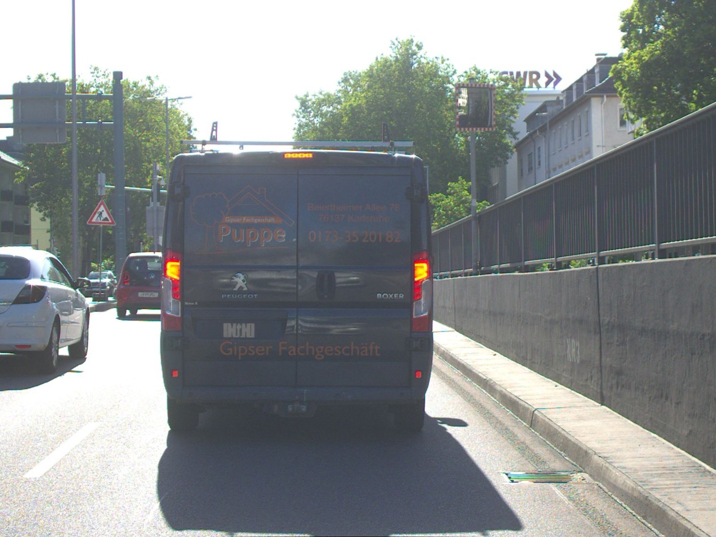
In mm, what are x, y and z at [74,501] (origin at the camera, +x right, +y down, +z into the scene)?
(-1654, 1347, 8913)

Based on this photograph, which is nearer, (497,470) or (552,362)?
(497,470)

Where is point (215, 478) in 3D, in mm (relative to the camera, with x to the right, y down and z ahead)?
(-921, 1344, 9873)

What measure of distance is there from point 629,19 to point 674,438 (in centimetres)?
3399

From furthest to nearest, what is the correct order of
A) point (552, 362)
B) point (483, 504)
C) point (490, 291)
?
point (490, 291), point (552, 362), point (483, 504)

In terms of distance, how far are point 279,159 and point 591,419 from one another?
3.13m

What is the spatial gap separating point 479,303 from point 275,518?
1439cm

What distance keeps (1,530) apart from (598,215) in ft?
26.9

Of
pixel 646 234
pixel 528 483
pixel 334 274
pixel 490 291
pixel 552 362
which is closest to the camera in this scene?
pixel 528 483

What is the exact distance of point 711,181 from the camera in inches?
416

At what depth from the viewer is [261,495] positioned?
9.12m

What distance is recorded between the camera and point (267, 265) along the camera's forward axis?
11.0 metres

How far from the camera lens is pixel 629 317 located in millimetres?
11656

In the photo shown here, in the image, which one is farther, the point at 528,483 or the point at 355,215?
the point at 355,215

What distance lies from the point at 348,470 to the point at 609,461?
1732 mm

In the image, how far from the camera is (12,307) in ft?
53.7

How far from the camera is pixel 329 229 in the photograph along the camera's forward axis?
11.0 m

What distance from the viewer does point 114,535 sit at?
26.2 feet

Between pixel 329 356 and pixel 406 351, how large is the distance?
55 centimetres

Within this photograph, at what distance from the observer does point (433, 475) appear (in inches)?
397

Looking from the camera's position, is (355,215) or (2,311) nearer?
(355,215)

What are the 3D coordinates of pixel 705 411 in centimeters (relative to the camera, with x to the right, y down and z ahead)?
(213, 87, 944)

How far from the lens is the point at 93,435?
1198cm
